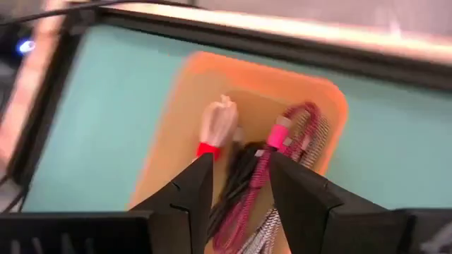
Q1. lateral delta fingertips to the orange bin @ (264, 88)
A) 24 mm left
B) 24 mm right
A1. B

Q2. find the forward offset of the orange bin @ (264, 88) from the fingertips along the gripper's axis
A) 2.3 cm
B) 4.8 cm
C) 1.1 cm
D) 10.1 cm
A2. D

